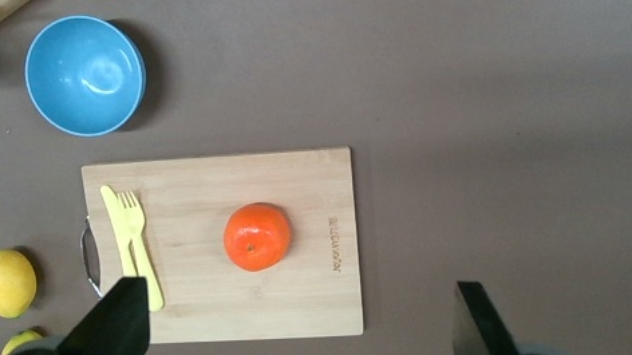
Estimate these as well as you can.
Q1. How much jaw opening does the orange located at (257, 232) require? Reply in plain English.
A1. That'd be about 73 millimetres.

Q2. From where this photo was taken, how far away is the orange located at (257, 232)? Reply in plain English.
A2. 574 millimetres or so.

